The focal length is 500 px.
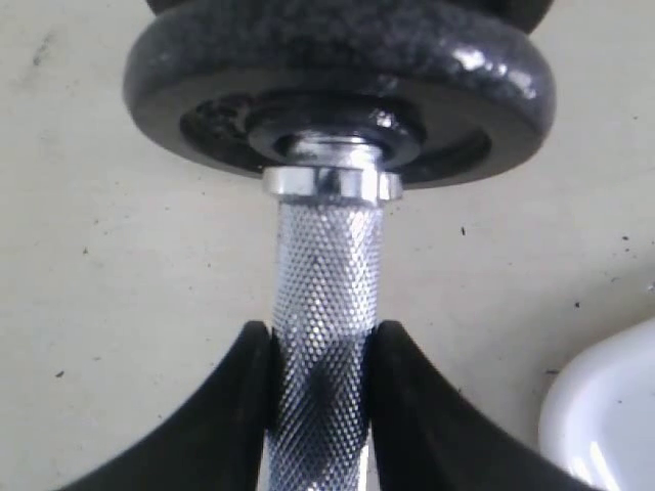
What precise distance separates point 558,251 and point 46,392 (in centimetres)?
17.5

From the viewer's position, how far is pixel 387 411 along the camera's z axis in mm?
95

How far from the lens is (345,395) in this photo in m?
0.097

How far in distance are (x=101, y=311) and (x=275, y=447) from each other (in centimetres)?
9.9

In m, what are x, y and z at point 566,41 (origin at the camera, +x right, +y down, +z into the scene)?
(0.066, -0.050, 0.139)

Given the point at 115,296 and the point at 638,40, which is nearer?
the point at 638,40

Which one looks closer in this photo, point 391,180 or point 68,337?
point 391,180

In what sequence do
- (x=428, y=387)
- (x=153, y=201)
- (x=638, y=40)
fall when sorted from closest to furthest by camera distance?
(x=428, y=387) → (x=638, y=40) → (x=153, y=201)

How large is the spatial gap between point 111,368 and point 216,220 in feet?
0.211

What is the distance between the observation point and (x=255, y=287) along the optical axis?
162 mm

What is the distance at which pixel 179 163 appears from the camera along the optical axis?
0.163 m

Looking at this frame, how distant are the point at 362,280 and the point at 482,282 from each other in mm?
65

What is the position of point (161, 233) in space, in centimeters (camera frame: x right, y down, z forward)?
(-5.4, 0.3, 16.6)

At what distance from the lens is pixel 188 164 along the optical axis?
162mm

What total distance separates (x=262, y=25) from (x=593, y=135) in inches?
4.36

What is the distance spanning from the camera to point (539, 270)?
14.5cm

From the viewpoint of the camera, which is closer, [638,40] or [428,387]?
[428,387]

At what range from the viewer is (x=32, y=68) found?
0.170m

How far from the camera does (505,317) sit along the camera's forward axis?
148 mm

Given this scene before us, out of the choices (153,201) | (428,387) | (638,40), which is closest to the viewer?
(428,387)

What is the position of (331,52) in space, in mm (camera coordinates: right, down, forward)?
(1, -22, 64)

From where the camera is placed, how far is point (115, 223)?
16.9 centimetres

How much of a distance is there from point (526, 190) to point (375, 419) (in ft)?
0.259
